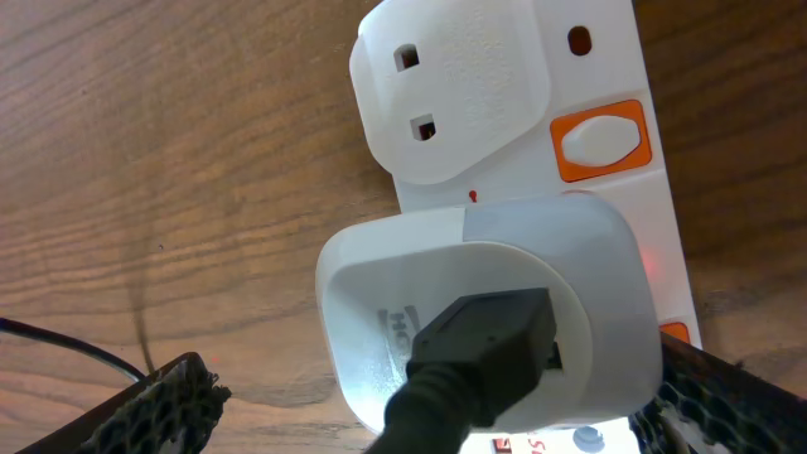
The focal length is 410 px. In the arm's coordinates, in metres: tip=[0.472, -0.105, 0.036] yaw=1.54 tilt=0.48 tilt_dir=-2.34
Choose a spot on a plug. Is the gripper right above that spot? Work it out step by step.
Plug: pixel (449, 76)
Going straight down, the gripper lands at: (398, 375)
Offset right in the picture ≈ 0.007 m
Offset up in the picture ≈ 0.069 m
Picture right, in the arm's axes = (cos(yaw), sin(yaw)) = (cos(1.54), sin(1.54)) = (0.031, 1.000)
Picture up, in the arm's axes = (-sin(yaw), cos(yaw)) = (-1.000, 0.031)
Move = offset right × picture right + offset up × picture up = 0.007 × (0.031, 1.000) + 0.069 × (-1.000, 0.031) = (-0.069, 0.009) m
Target = tip + move = (0.472, -0.105) + (-0.069, 0.009) = (0.403, -0.096) m
Length of the move = √((-0.069)² + 0.009²) = 0.070 m
Lined up (within 0.02 m)? 0.070 ≥ 0.02, so no
